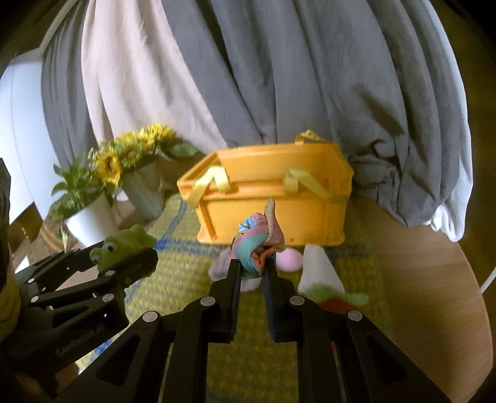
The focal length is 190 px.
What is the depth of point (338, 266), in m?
0.287
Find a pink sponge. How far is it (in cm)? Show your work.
Pixel: (290, 259)
Endpoints: (289, 247), (289, 272)
Apparent size = 272 - 247 = 25 px
Real size ≈ 4.0 cm
Distance = focal length × real size / apparent size = 190 × 4.0 / 25 = 30.4 cm
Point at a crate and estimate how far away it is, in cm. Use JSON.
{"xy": [307, 219], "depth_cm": 31.5}
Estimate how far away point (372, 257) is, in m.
0.284
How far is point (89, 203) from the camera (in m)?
0.353
